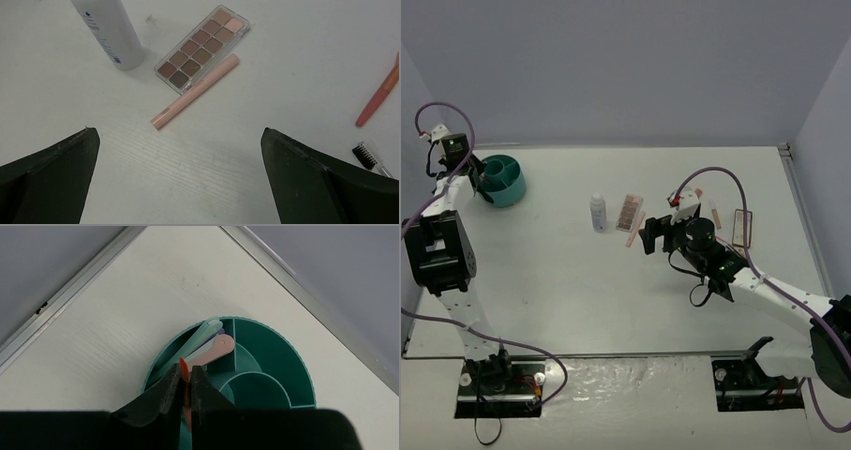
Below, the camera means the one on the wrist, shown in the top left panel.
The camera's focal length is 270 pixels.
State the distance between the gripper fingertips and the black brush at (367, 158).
22.7 centimeters

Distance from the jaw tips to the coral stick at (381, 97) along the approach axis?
10.8 centimeters

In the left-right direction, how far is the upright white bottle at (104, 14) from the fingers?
7.2 centimeters to the left

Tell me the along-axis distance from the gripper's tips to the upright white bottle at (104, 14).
14.8 centimeters

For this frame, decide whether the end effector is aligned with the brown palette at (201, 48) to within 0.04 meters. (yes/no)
no

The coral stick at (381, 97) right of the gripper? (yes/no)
yes

